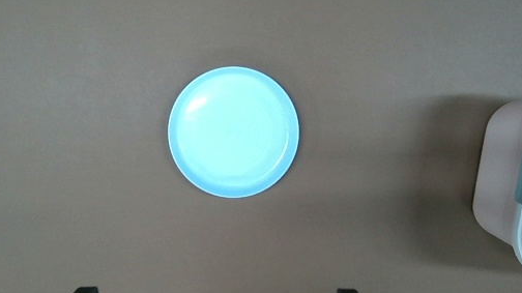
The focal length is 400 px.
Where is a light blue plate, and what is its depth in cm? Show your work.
Pixel: (233, 124)
Edges: (233, 66), (233, 197)
Apparent size = 197 − 66 = 131 px
Real size ≈ 18.6 cm
Depth = focal length × real size / apparent size = 400 × 18.6 / 131 = 56.8 cm
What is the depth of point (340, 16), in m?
0.570
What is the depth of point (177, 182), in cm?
59.7
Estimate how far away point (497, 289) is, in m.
0.613
